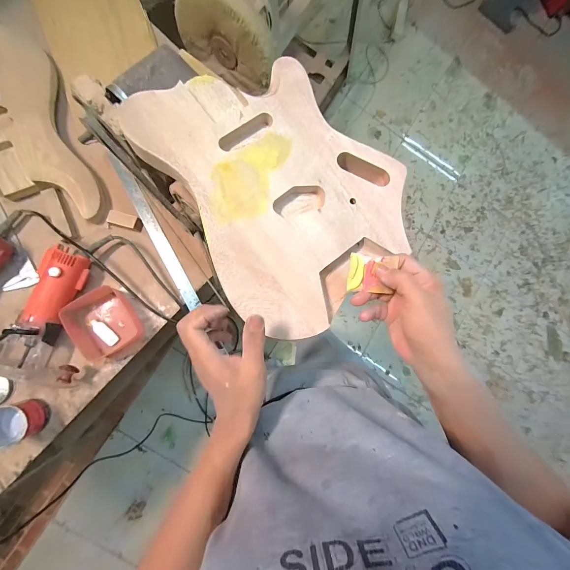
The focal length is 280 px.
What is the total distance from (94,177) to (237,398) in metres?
0.598

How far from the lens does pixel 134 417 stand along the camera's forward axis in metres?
1.202

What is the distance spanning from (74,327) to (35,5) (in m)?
0.735

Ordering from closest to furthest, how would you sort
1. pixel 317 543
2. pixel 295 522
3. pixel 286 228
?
1. pixel 317 543
2. pixel 295 522
3. pixel 286 228

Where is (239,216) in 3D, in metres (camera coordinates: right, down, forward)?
(-0.057, -0.086, 0.357)

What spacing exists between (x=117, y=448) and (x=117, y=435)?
0.167 ft

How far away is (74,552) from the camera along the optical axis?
3.676 ft

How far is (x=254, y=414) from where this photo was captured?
317mm

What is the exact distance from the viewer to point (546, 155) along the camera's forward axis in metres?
1.595

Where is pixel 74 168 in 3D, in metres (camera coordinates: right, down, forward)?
(-0.448, -0.248, 0.603)

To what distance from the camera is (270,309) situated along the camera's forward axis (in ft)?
1.144

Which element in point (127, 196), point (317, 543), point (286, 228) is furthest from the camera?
point (127, 196)

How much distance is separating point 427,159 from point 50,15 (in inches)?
61.73

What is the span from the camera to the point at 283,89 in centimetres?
39.0

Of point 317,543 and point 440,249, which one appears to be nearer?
point 317,543

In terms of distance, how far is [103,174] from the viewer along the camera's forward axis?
643 millimetres

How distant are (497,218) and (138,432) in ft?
6.754

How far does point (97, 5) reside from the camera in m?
0.664

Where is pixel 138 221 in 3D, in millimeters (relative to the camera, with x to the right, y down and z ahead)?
(-326, -141, 630)

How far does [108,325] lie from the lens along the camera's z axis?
59.7cm

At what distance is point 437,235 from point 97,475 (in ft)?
6.153

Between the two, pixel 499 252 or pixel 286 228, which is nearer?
pixel 286 228

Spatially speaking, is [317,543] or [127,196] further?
[127,196]
